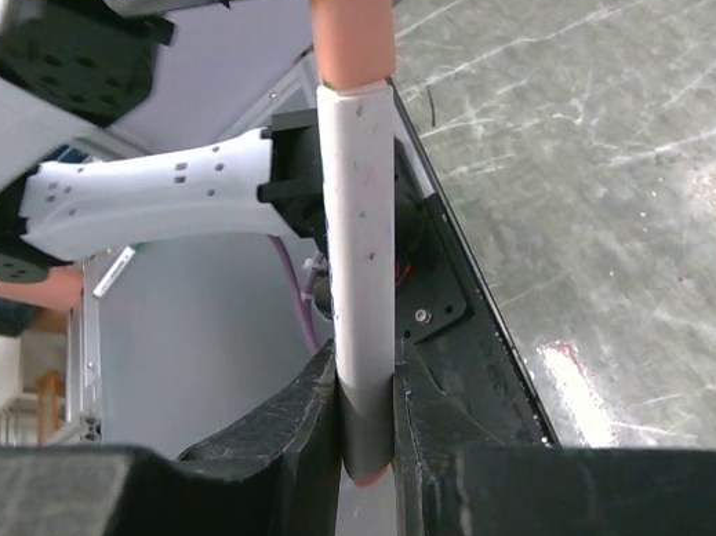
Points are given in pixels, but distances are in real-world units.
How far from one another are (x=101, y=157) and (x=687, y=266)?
23.51 inches

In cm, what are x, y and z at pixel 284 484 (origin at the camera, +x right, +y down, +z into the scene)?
(-0.8, 2.5, 6.2)

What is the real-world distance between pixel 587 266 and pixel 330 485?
1.017 feet

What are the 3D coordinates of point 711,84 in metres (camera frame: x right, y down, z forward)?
(0.235, -0.123, 0.349)

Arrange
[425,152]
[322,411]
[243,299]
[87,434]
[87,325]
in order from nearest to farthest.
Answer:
1. [322,411]
2. [425,152]
3. [243,299]
4. [87,434]
5. [87,325]

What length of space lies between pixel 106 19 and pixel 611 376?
0.326m

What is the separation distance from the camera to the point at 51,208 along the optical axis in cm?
39.1

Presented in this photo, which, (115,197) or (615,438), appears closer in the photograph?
(615,438)

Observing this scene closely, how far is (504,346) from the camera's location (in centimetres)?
38.2

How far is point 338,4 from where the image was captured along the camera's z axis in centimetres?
7.8

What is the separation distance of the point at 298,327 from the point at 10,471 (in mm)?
481

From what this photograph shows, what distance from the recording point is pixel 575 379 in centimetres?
34.4

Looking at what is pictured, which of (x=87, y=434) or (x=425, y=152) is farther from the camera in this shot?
(x=87, y=434)

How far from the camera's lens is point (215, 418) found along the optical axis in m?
0.546

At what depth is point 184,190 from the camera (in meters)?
0.366

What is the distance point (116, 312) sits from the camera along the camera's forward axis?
730 mm

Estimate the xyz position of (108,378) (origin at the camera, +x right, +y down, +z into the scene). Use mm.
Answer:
(-315, 140, 695)

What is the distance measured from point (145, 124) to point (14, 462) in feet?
2.255

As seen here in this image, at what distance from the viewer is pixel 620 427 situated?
31.9cm

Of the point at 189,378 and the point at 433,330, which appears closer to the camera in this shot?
the point at 433,330

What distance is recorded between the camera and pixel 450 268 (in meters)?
0.422

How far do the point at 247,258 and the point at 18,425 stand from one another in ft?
5.904

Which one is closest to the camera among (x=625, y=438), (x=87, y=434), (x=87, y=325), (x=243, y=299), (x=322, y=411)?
(x=322, y=411)
